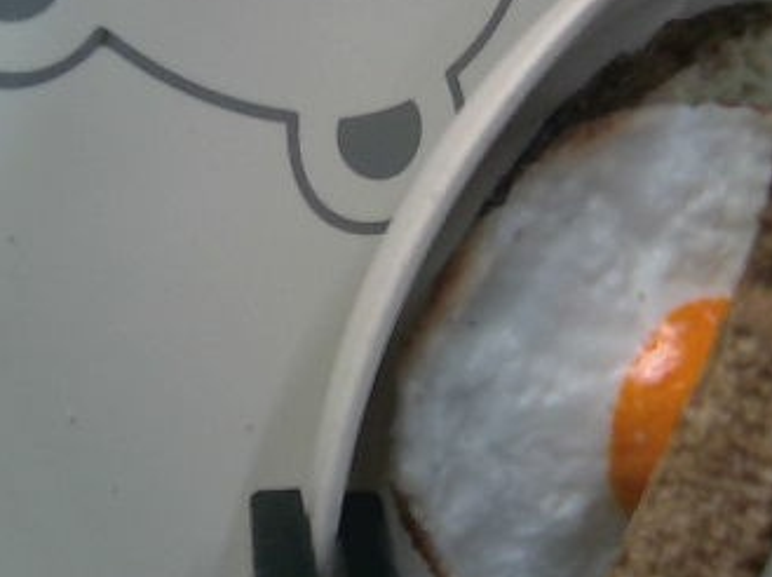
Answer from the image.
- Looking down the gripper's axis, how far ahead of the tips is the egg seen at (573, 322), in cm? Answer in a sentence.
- Only counting the approach direction, the egg seen at (573, 322) is forward of the fingertip plane by 0.9cm.
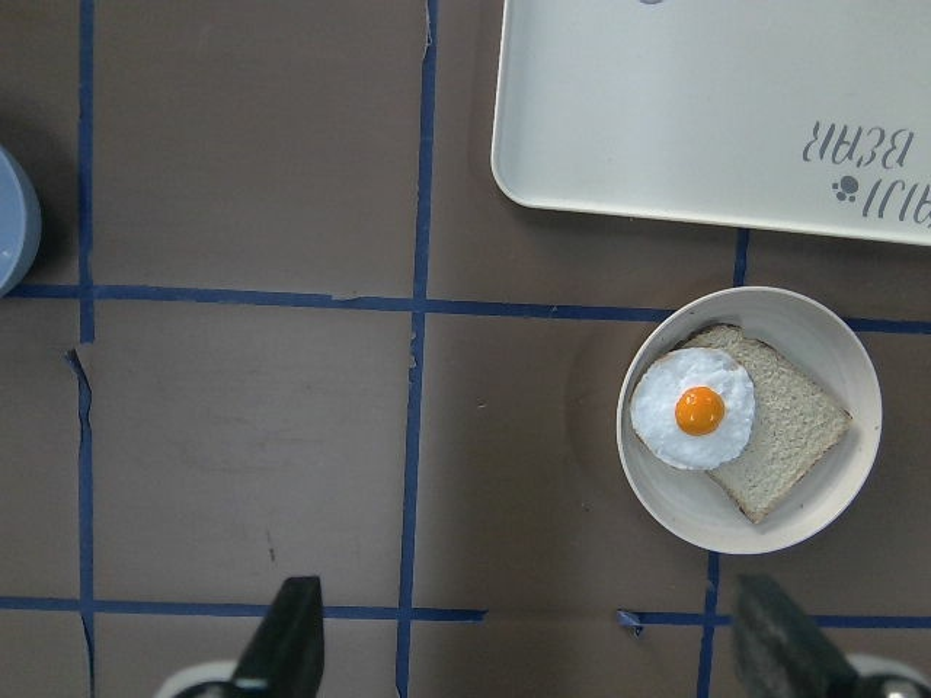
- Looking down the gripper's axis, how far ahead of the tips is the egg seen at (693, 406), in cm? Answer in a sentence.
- Only counting the approach direction, the egg seen at (693, 406) is forward of the fingertip plane by 32.3cm.
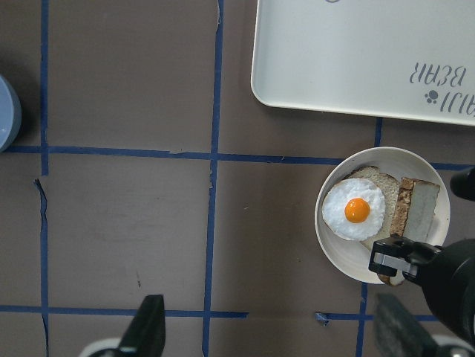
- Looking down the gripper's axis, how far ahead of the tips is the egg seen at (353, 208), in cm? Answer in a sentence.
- Only counting the approach direction, the egg seen at (353, 208) is forward of the fingertip plane by 32.3cm.
